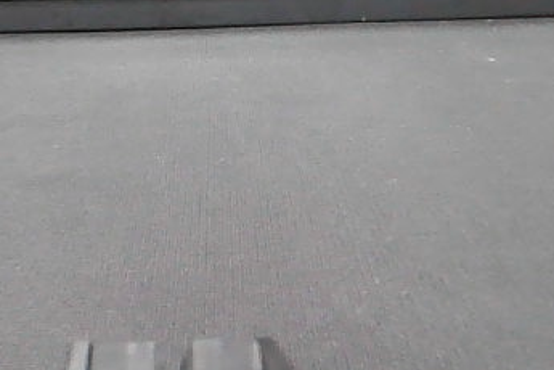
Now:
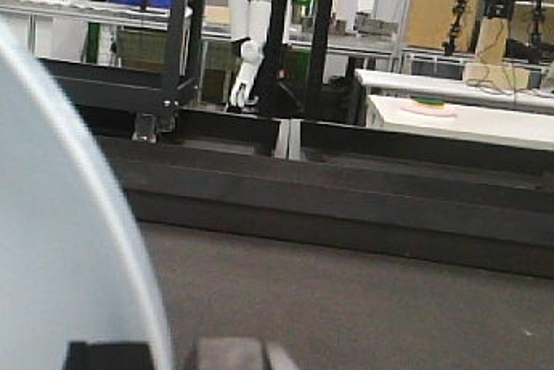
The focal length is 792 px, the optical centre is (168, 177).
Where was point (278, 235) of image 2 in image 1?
[229, 22]
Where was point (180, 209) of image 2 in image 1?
[123, 11]
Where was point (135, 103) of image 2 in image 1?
out of view
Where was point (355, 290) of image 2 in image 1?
[313, 52]
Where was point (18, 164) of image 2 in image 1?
out of view
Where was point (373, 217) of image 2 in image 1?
out of view
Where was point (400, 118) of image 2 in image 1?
out of view
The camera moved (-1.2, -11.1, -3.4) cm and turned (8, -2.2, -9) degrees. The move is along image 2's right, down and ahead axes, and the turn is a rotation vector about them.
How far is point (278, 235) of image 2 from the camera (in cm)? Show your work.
In image 1: (229, 22)
Lens distortion: small
Without the rotation = (229, 22) rotated by (-8, 2.2, 9) degrees = (273, 147)
Shift in y = 147 - 235 = -88 px
Pixels from centre = 147 - 177 = -30 px
Depth = (focal length × move down - pixels from centre × move ahead) / shift = (792 × (-11.1) - (-30) × (-3.4)) / (-88) = (-8791.2 - 102) / (-88) = -8893.2 / (-88) = 101.1 cm
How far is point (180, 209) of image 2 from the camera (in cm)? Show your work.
In image 1: (123, 11)
Lens distortion: small
Without the rotation = (123, 11) rotated by (-8, 2.2, 9) degrees = (171, 121)
Shift in y = 121 - 209 = -88 px
Pixels from centre = 121 - 177 = -56 px
Depth = (focal length × move down - pixels from centre × move ahead) / shift = (792 × (-11.1) - (-56) × (-3.4)) / (-88) = (-8791.2 - 190.4) / (-88) = -8981.6 / (-88) = 102.1 cm
